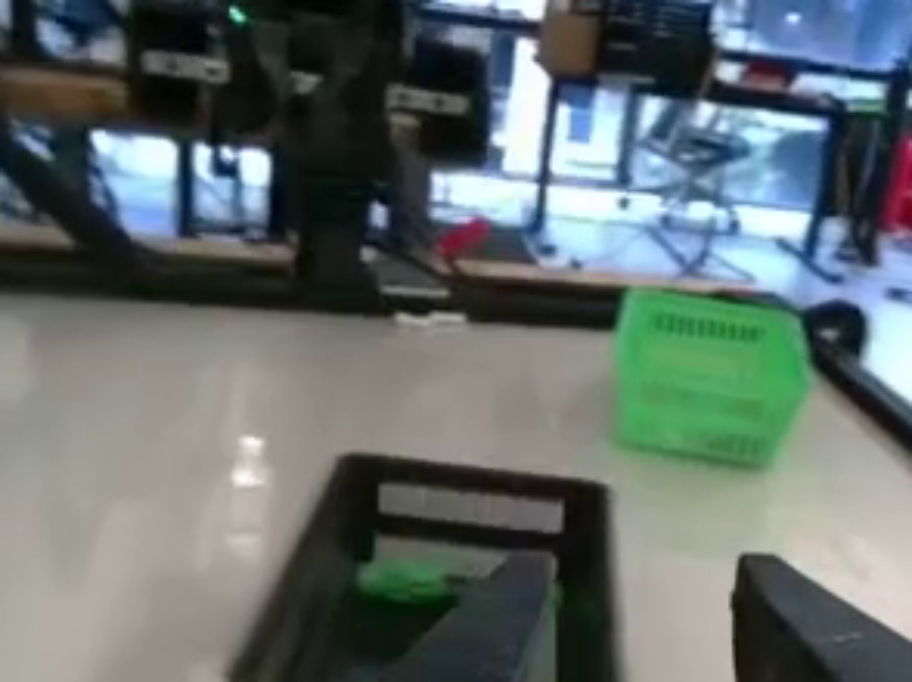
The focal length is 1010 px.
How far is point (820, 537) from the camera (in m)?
0.518
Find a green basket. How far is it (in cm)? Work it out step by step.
Pixel: (718, 379)
Endpoints: (617, 365), (804, 393)
Apparent span = sqrt((804 - 617)**2 + (393 - 365)**2) = 189 px
Real span ~ 10.3 cm
Distance from the camera = focal length * real span / apparent span = 1010 * 10.3 / 189 = 55.0 cm
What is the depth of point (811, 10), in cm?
415.8
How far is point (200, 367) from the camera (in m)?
0.597
